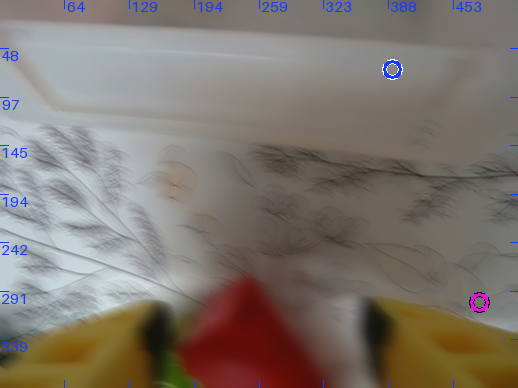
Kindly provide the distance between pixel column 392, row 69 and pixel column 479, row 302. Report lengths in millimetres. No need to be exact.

90

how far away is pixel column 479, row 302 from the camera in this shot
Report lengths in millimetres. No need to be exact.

105

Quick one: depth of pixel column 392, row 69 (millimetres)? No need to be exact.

57

